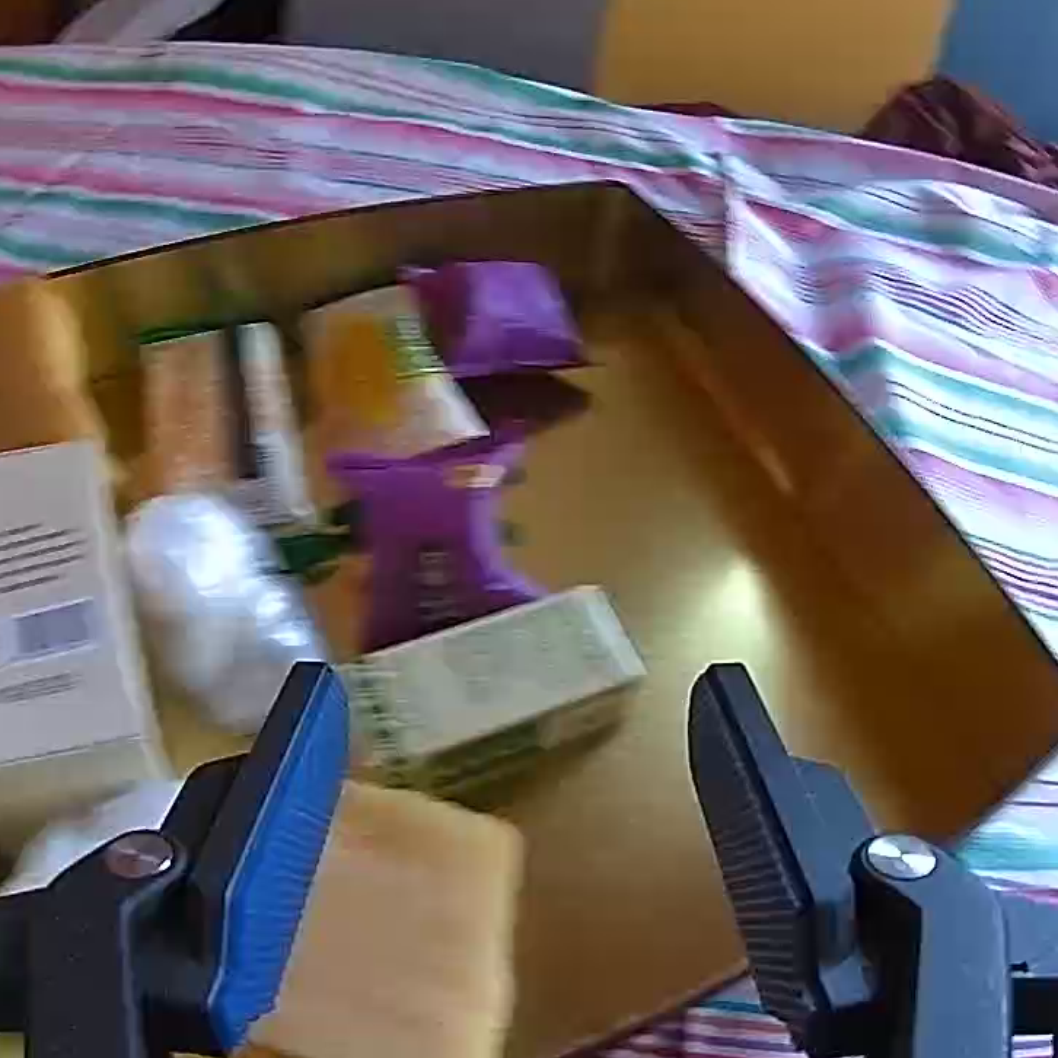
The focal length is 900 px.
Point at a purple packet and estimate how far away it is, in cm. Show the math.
Location: (500, 318)
Endpoints: (426, 324), (567, 308)
Size in the image = √((567 - 426)² + (324 - 308)²) = 142 px
Real size ≈ 5.0 cm
Distance from the camera = focal length · real size / size in the image = 900 · 5.0 / 142 = 31.7 cm
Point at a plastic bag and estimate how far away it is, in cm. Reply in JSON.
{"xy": [225, 621], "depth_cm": 22.0}
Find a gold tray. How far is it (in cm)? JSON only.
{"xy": [719, 488], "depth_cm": 31.0}
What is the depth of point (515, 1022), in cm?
18.2
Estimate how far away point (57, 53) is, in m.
0.504
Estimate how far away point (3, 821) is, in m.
0.165
